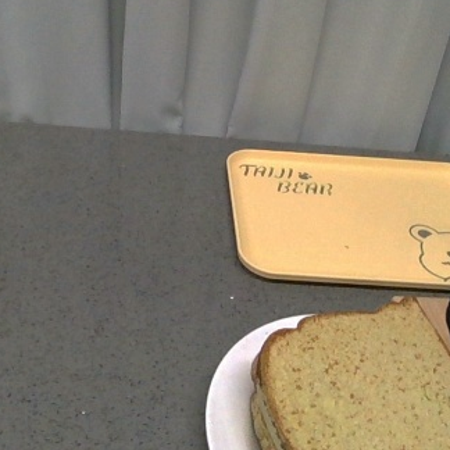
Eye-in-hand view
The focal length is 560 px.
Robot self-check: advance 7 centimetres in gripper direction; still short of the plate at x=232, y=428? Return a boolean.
true

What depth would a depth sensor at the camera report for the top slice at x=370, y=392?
33.4 centimetres

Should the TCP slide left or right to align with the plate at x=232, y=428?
right

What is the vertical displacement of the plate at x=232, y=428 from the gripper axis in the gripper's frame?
24.4 centimetres down

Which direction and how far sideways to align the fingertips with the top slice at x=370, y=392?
11.7 centimetres right

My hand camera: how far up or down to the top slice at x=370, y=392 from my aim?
20.5 centimetres down

